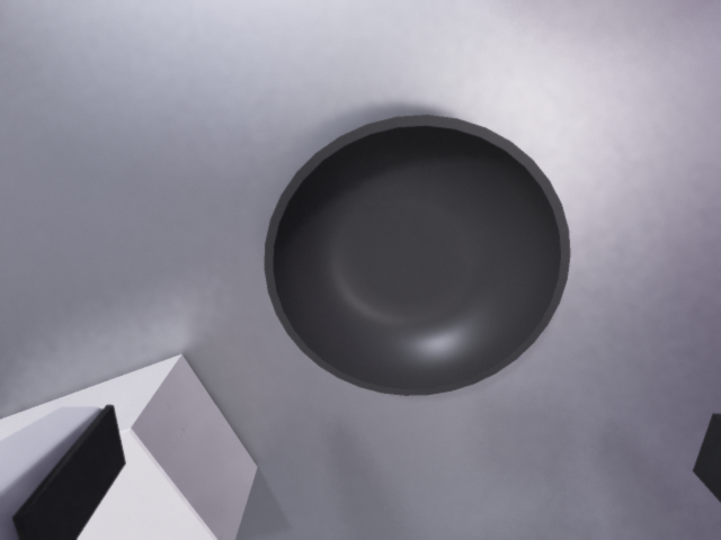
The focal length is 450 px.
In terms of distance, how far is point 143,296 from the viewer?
0.18 metres

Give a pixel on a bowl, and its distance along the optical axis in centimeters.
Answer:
(417, 255), 16.8 centimeters

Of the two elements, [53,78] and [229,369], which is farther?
[229,369]

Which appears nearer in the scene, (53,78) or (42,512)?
(42,512)

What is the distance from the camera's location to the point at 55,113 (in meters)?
0.16

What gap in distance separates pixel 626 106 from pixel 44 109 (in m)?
0.20

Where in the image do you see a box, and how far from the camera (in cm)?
(165, 457), 16.3 cm

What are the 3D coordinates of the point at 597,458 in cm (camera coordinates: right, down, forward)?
(10.9, 8.7, 20.9)

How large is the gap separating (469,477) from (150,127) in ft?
0.67

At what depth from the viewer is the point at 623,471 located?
21.2 cm

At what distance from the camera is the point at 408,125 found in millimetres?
132

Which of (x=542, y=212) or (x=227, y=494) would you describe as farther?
(x=227, y=494)

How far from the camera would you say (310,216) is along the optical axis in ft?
0.51

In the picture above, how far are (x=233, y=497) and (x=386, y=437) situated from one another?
0.232 ft

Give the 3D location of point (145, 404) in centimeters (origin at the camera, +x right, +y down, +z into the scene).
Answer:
(-7.8, 4.9, 16.4)

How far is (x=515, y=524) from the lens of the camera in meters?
0.23

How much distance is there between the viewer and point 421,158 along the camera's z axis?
0.15 m

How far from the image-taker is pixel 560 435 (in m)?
0.20

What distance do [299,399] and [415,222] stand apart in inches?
3.81
